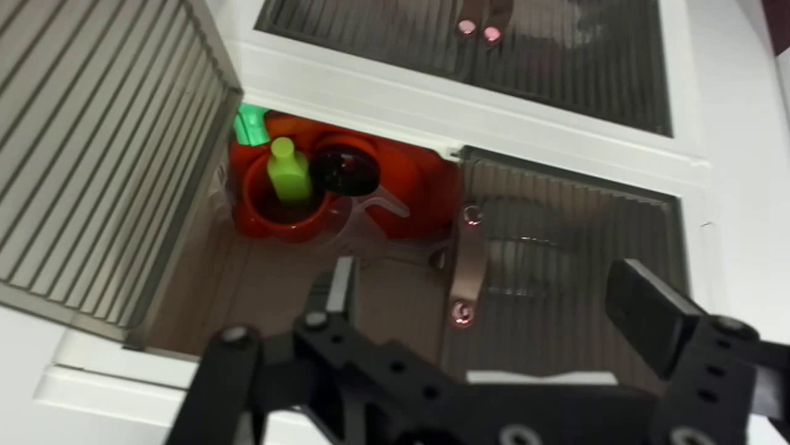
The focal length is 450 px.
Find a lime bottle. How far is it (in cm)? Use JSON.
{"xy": [288, 175], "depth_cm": 45.9}
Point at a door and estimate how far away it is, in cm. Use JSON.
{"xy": [112, 154], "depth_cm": 25.1}
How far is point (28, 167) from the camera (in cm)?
20.3
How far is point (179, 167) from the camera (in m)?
0.319
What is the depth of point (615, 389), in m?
0.096
